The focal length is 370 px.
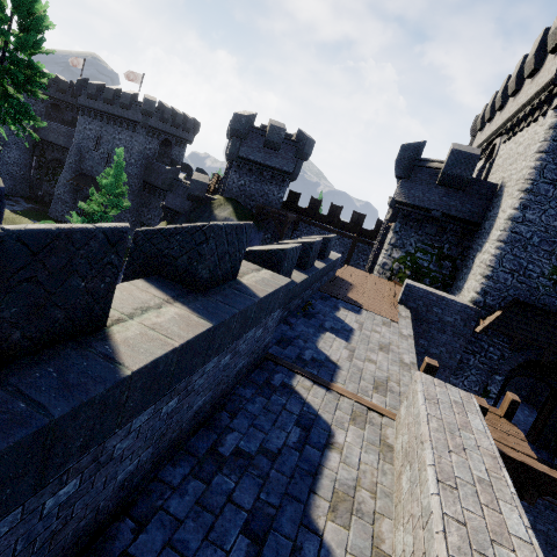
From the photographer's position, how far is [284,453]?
528 centimetres

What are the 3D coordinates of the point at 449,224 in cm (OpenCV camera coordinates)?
(895, -295, 2006)

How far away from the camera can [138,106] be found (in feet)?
130

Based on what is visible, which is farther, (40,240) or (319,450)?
(319,450)

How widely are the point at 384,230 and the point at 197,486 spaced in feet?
73.9

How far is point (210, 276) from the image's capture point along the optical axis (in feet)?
17.0

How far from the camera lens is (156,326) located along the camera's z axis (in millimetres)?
3702

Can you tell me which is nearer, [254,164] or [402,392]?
[402,392]

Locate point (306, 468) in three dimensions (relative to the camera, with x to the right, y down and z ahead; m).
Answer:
(0.35, 2.47, 5.16)

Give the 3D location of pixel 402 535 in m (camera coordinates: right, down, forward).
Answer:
(1.30, 2.73, 4.33)

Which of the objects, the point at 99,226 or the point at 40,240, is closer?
the point at 40,240

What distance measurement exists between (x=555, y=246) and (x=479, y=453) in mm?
13000

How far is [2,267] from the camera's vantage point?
2172 mm

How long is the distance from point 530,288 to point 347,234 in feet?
56.5

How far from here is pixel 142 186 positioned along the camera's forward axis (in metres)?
43.9

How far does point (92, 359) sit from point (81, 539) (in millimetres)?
1601

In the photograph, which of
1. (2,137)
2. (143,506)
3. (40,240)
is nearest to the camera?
(40,240)

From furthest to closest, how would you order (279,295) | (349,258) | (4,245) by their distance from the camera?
(349,258) → (279,295) → (4,245)

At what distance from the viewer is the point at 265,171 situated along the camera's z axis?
1193 inches

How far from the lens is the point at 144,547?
3465mm

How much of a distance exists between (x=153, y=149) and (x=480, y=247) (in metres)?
38.5

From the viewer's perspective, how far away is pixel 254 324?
5.88 meters

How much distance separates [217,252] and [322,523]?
3.42m
